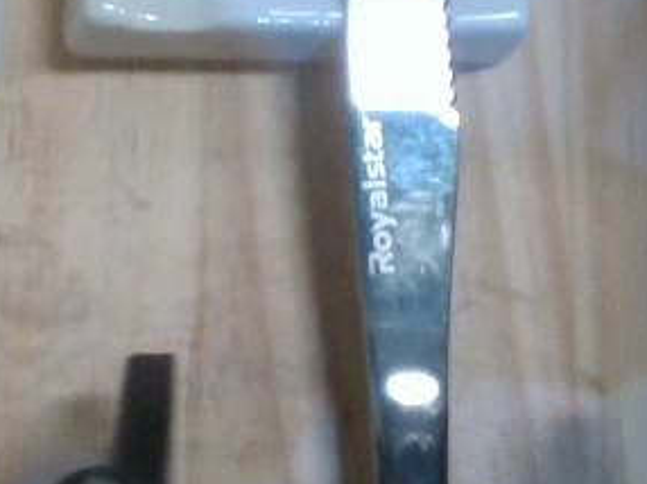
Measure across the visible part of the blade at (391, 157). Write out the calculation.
Physical size ≈ 1.7 cm
Opposite edges: (353, 160), (454, 154)
Size in pixels = √((454 - 353)² + (160 - 154)²) = 101 px
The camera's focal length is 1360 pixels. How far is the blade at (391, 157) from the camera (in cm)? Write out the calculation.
Depth = focal length · physical size / size in pixels = 1360 · 1.7 / 101 = 22.9 cm
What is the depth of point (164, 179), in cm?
22.7
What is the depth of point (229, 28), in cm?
22.2
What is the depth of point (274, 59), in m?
0.23
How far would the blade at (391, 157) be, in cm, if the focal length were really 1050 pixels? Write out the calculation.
Depth = focal length · physical size / size in pixels = 1050 · 1.7 / 101 = 17.7 cm
